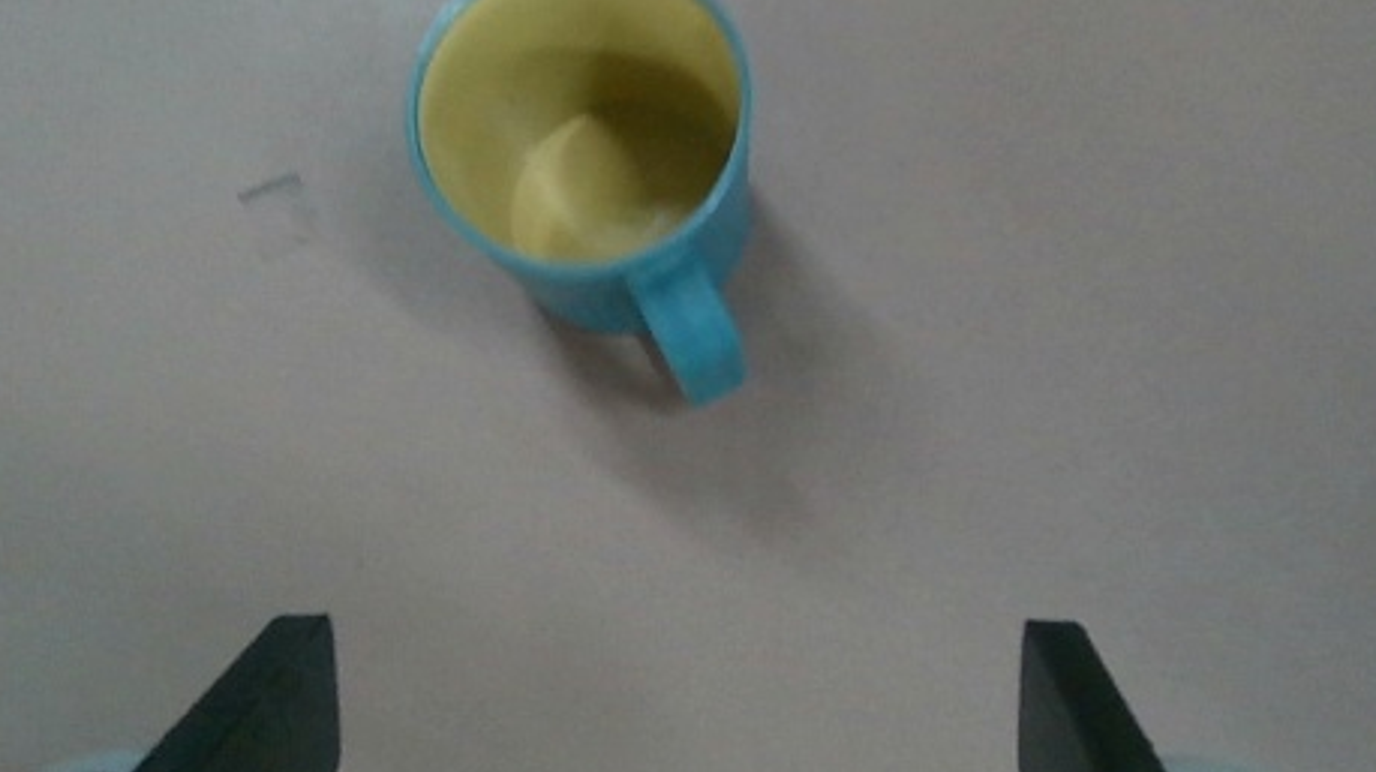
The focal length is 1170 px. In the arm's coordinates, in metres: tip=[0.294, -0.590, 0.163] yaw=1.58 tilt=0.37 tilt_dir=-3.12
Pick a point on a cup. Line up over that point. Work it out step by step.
Cup: pixel (578, 97)
Where the gripper would land: (724, 637)
Gap right in the image ≈ -0.041 m
Gap up in the image ≈ 0.158 m
Image right, in the arm's axes = (cos(yaw), sin(yaw)) = (cos(1.58), sin(1.58)) = (-0.009, 1.000)
Image up, in the arm's axes = (-sin(yaw), cos(yaw)) = (-1.000, -0.009)
Move = gap right * image right + gap up * image up = -0.041 * (-0.009, 1.000) + 0.158 * (-1.000, -0.009) = (-0.158, -0.042) m
Target = tip + move = (0.294, -0.590) + (-0.158, -0.042) = (0.136, -0.632) m
Distance to move = sqrt((-0.158)^2 + (-0.042)^2) = 0.163 m
Lined up already (within 0.02 m)? 0.163 >= 0.02, so no
